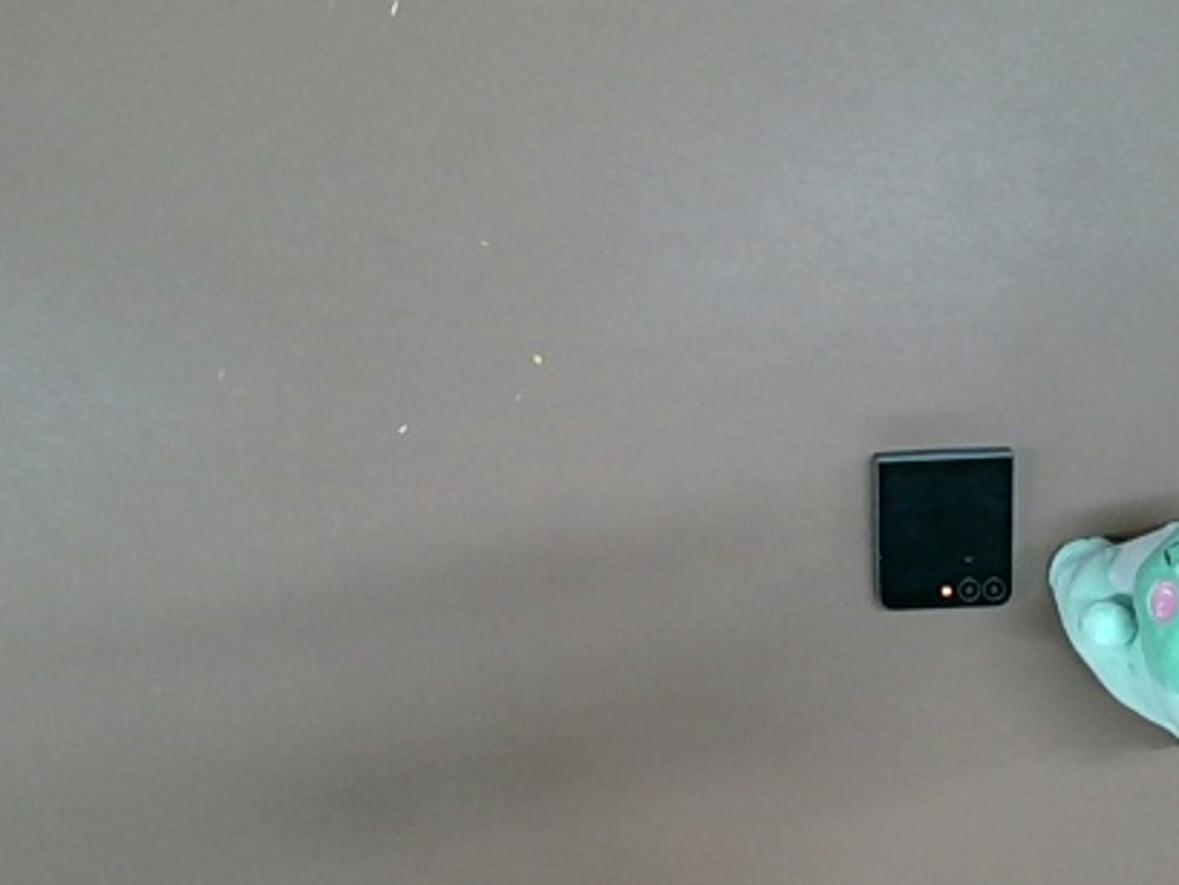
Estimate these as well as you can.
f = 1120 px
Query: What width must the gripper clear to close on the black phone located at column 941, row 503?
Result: Roughly 7.1 centimetres.
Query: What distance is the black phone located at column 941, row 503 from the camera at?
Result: Roughly 58.2 centimetres.
